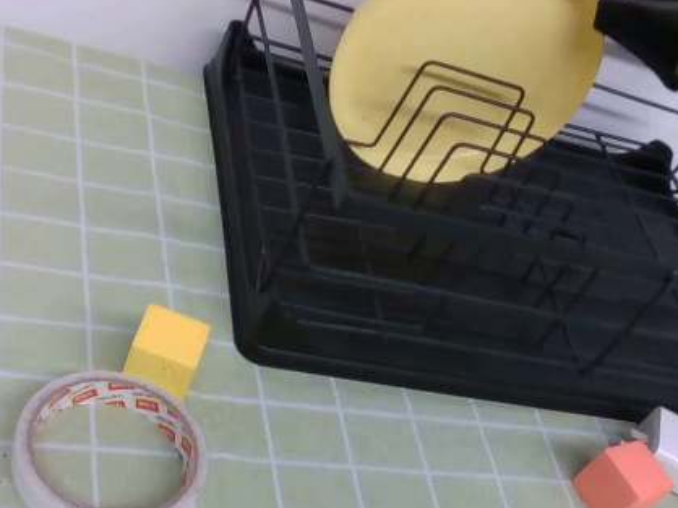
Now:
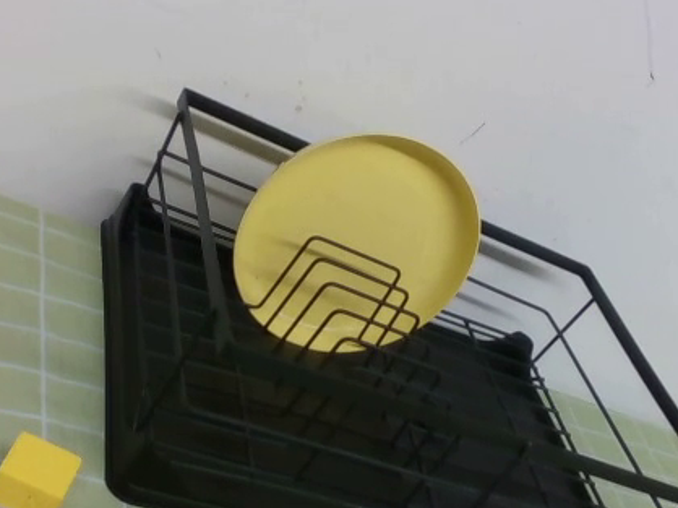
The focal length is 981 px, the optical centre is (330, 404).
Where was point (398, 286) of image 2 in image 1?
[522, 107]
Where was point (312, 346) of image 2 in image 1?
[436, 180]
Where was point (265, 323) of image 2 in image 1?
[382, 162]
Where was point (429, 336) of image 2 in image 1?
[557, 157]
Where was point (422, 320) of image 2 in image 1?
[548, 139]
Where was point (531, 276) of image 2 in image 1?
hidden
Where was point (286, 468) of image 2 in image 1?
[414, 315]
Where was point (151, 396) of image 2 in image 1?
[272, 254]
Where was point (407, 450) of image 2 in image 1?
[539, 284]
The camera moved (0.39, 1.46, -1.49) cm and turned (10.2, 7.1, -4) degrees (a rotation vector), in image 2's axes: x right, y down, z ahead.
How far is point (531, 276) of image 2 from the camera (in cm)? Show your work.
In image 1: hidden, so can't triangulate
Depth by eye ≈ 91.7 cm
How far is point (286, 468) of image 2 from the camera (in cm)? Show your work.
In image 1: (414, 315)
Lens distortion: small
Corrected for the turn = (414, 315) rotated by (-10.2, -7.1, 4) degrees = (292, 492)
Disparity in y = 492 - 468 = 24 px
Pixels from centre = 492 - 404 = 88 px
Depth = (focal length × move down - pixels from centre × move ahead) / disparity = (981 × 1.46 - 88 × (-1.49)) / 24 = (1432.26 - (-131.12)) / 24 = 1563.38 / 24 = 65.1 cm
